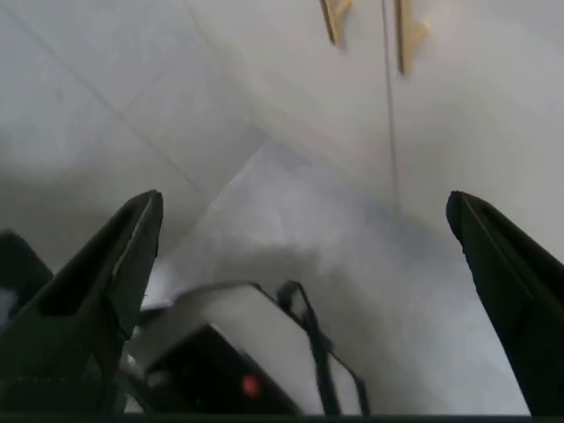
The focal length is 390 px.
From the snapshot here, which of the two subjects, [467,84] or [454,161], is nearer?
[467,84]

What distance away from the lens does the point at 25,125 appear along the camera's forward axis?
0.60 m

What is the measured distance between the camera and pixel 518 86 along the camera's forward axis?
31.7cm

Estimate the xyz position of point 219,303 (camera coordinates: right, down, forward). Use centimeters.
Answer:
(-11.9, 17.5, 73.2)

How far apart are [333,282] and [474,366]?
311 millimetres

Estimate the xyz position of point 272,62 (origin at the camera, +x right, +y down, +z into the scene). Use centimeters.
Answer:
(-1.5, -22.0, 57.5)

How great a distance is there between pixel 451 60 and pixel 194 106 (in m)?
0.59

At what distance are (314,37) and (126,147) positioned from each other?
47.5 cm

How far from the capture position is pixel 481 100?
1.192 ft

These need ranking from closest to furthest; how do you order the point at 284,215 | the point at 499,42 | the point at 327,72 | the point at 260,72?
the point at 499,42, the point at 327,72, the point at 260,72, the point at 284,215

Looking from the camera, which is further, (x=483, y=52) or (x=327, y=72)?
(x=327, y=72)

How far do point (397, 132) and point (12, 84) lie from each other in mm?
554

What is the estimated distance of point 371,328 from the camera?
802 millimetres

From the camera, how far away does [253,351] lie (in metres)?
0.69

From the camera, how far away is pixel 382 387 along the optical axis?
75.1cm

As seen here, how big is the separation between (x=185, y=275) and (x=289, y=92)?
570mm

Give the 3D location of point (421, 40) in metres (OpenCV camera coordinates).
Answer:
(0.125, -0.154, 0.348)

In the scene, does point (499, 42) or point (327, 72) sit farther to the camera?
point (327, 72)

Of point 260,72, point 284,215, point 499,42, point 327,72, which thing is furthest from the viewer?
point 284,215

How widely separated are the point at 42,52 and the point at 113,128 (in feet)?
0.58

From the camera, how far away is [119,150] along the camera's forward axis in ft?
2.47

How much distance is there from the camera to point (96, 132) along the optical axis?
69.9 centimetres

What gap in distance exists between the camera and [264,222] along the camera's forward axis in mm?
977
